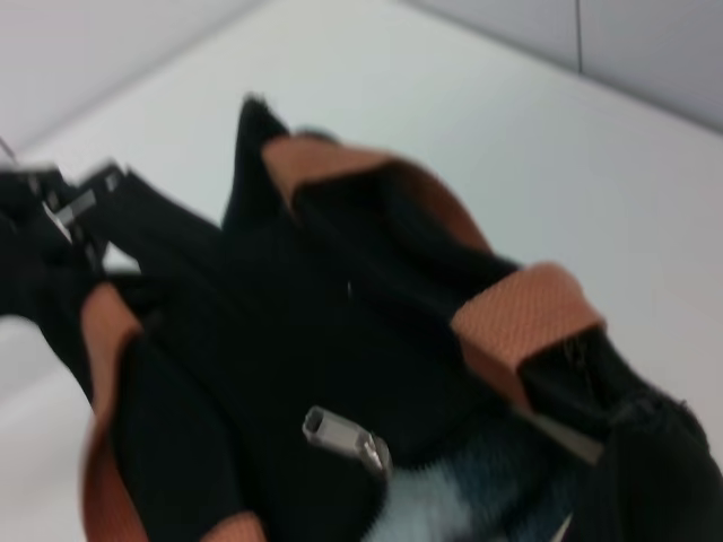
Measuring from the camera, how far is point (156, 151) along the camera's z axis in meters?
0.65

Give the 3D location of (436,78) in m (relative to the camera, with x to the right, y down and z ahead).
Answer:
(0.061, -0.176, 0.621)

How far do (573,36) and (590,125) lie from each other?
78mm

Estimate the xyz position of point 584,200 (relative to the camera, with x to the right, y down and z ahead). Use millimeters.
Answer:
(153, -51, 487)

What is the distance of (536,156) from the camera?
528 millimetres

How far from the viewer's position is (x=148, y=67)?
74.7 centimetres

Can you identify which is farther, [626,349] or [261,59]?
[261,59]

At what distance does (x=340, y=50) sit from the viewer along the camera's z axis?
27.30 inches

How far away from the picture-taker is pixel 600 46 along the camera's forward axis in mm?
538

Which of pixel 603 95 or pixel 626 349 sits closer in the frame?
pixel 626 349

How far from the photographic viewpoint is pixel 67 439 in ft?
1.51

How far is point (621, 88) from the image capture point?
0.55 meters

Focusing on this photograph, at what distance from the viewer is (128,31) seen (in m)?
0.72

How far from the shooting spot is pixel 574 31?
0.55m

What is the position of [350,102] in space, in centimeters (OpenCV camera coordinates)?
(-1.7, -15.7, 63.0)

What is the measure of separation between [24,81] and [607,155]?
1.814 ft

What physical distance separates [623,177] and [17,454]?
45.9cm

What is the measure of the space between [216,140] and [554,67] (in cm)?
30.9

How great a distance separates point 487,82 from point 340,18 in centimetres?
21.7

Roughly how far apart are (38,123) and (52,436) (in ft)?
1.24

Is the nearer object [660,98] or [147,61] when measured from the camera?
[660,98]
